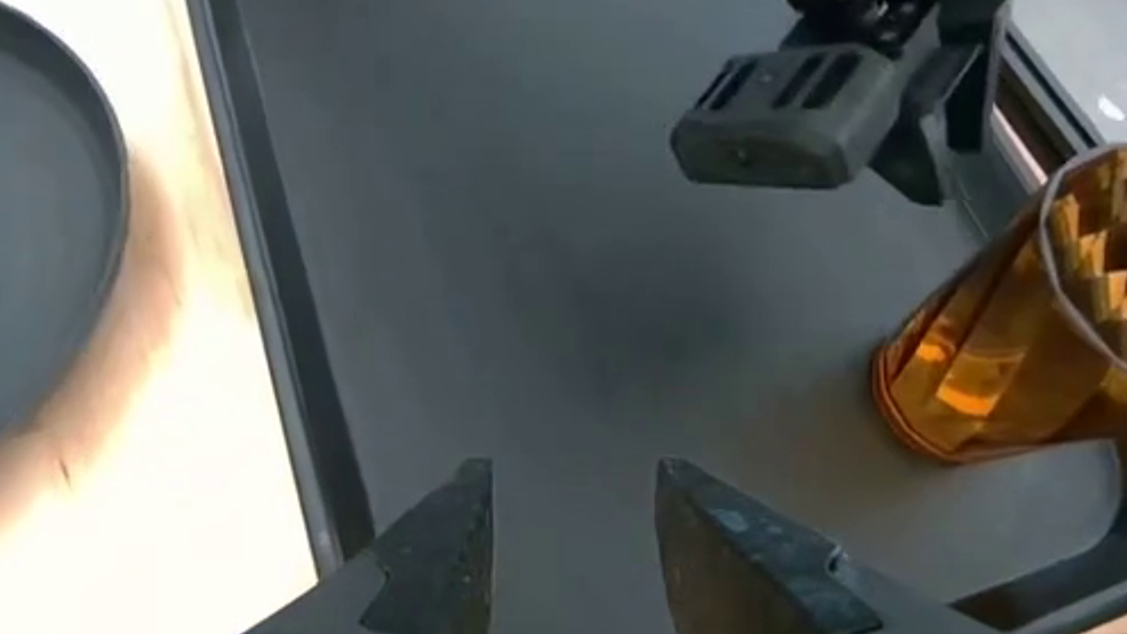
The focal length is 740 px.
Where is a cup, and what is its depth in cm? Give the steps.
Pixel: (1032, 307)
Edges: (1041, 194), (1088, 437)
Size in pixels = √((1088 − 1041)² + (437 − 194)²) = 248 px
True size ≈ 8.1 cm
Distance = focal length × true size ÷ size in pixels = 740 × 8.1 ÷ 248 = 24.2 cm
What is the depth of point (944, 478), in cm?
30.6
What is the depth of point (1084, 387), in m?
0.23
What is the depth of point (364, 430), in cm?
29.1
